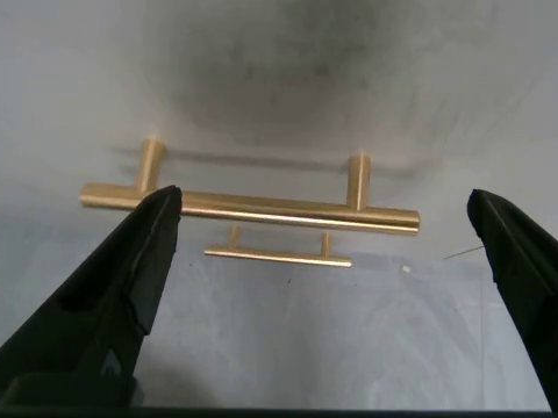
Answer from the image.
**how far away is the point at [223, 310] from the camera in this shot
(in mm) Just the number.**
566

**how far away is the point at [293, 274] from the camera in this shot
(in mm) Just the number.**
559

**how far away is the point at [443, 336] from the camera in this shot
(in mm) Just the number.**
510

